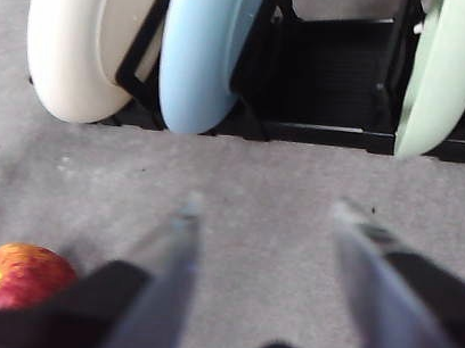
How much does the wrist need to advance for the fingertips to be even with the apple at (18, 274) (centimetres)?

In the gripper's forward direction, the gap from the tips to the apple at (18, 274) measures 19.4 cm.

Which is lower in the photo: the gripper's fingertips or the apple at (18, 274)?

The apple at (18, 274) is lower in the photo.

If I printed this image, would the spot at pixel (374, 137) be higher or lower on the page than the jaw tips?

The spot at pixel (374, 137) is higher in the image.

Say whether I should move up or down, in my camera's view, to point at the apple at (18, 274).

To line up on the apple at (18, 274), the camera view shows the gripper should go down.

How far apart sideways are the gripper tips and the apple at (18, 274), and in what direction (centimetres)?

The lateral offset of the apple at (18, 274) from the gripper fingertips is 18.3 cm left.

